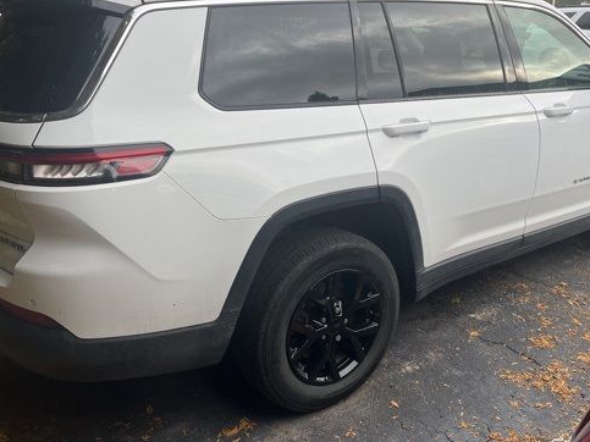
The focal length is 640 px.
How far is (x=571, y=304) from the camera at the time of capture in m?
3.84

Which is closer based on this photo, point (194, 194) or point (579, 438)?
point (579, 438)

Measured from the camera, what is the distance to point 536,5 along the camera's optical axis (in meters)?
3.75

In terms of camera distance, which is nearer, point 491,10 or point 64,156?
point 64,156

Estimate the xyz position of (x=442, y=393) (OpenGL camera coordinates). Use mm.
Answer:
(693, -809, -2985)

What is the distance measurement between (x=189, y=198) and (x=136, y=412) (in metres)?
1.19

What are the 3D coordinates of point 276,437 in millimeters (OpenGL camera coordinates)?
(-75, -910, -2721)

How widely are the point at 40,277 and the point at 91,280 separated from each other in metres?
0.17

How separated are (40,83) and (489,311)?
8.93 ft

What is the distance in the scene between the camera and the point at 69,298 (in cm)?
218

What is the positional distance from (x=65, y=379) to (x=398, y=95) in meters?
1.82

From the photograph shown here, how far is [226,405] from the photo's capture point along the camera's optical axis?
9.64ft

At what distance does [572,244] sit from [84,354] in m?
3.85

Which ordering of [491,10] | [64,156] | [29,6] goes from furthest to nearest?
[491,10]
[29,6]
[64,156]

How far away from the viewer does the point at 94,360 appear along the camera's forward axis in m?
2.28

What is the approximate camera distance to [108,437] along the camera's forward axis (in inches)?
108

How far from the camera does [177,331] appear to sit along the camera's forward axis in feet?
7.83

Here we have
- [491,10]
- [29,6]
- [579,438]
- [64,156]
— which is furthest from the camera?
[491,10]

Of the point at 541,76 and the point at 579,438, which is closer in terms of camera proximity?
the point at 579,438

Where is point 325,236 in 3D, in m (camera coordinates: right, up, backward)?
(0.13, -0.06, -2.70)

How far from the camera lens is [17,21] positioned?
8.44 feet

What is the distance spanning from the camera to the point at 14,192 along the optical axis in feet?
7.05

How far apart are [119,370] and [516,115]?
235 centimetres
